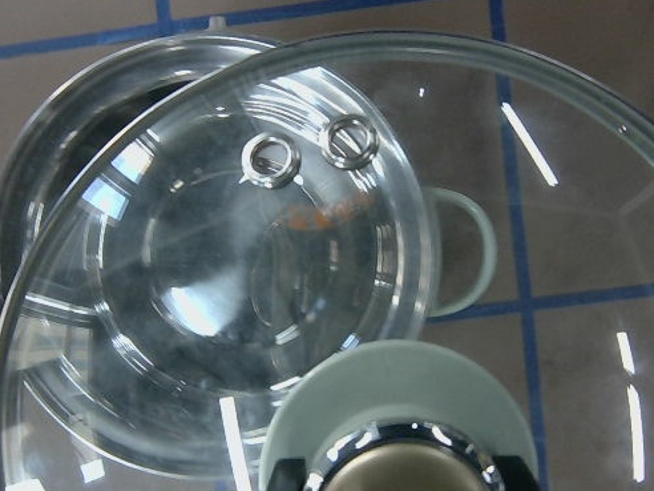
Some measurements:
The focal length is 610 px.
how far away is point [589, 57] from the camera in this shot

It's roughly 43.5 cm from the lens.

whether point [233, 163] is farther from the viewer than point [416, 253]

No

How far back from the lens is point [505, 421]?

It's about 15.5 cm away.

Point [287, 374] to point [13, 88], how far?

Around 31.9 cm.

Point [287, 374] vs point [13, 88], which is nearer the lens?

Point [287, 374], by the look of it.

